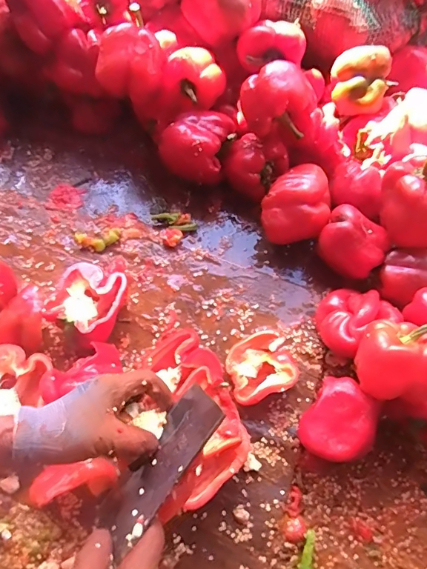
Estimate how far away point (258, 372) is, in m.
0.498
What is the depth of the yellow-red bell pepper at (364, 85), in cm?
60.9
